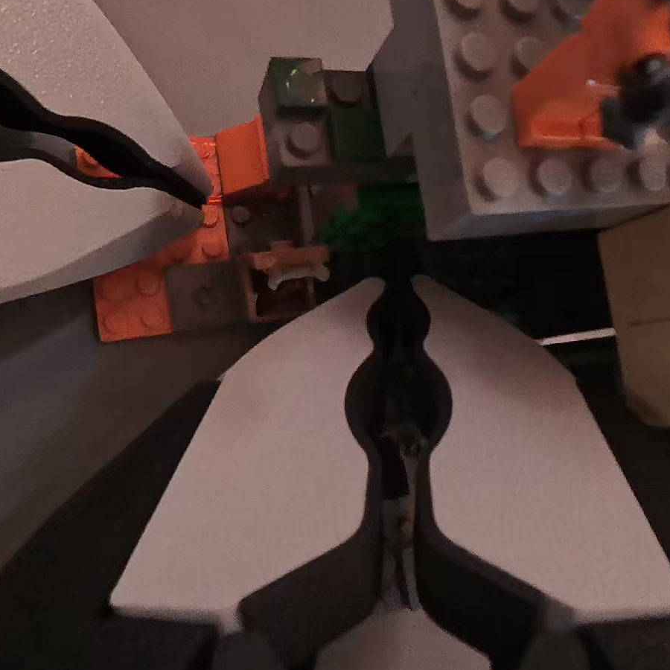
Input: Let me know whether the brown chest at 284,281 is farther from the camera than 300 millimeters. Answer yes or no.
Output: No.
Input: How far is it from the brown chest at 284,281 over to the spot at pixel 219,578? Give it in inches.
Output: 3.3 inches.
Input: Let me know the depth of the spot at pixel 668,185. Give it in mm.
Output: 76 millimeters.
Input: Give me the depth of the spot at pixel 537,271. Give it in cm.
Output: 11.9 centimeters.
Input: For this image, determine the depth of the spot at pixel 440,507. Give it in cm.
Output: 7.4 centimeters.
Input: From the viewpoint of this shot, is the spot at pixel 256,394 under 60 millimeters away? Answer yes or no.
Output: No.
